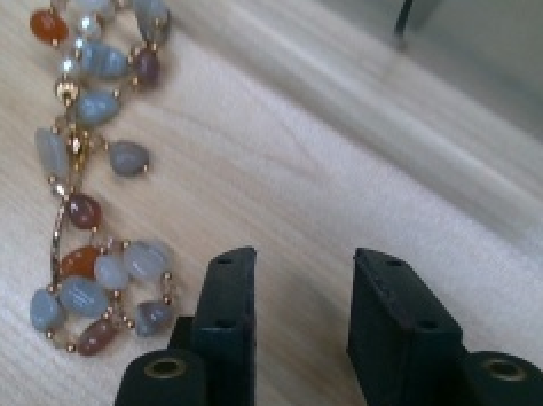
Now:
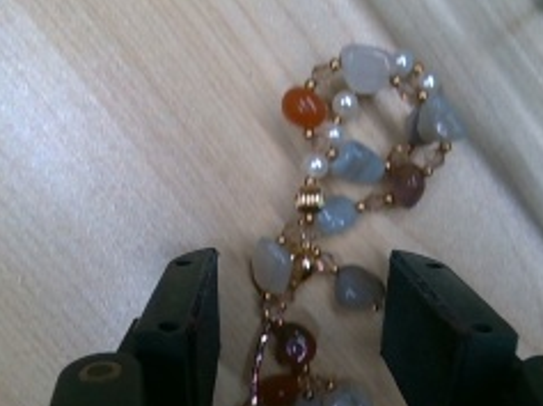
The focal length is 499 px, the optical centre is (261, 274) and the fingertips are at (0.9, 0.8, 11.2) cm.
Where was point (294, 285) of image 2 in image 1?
[77, 169]
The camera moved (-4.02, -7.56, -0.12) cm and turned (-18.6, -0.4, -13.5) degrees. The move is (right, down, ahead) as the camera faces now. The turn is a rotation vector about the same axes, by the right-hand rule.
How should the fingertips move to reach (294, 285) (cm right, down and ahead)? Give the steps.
Match in image 1: (77, 169)
Lens distortion: small
Corrected for the turn = (77, 169) rotated by (18.6, 0.4, 13.5) degrees = (108, -67)
Disparity in y = -67 - 285 = -352 px
Pixels from centre = -67 - 274 = -341 px
Depth = (focal length * move down - pixels from centre * move ahead) / disparity = (499 * (-7.56) - (-341) * (-0.12)) / (-352) = (-3772.44 - 40.92) / (-352) = -3813.36 / (-352) = 10.8 cm
Right of the camera = (x - centre x) * depth / focal length = (294 - 261) * 10.8 / 499 = 0.7 cm
Down from the camera = (y - centre y) * depth / focal length = (285 - 274) * 10.8 / 499 = 0.2 cm
From the fingertips = (right, down, depth) - fingertips = (0.7, 0.2, 10.8) - (0.9, 0.8, 11.2) = (-0.2, -0.6, -0.4) cm
Between the fingers? yes
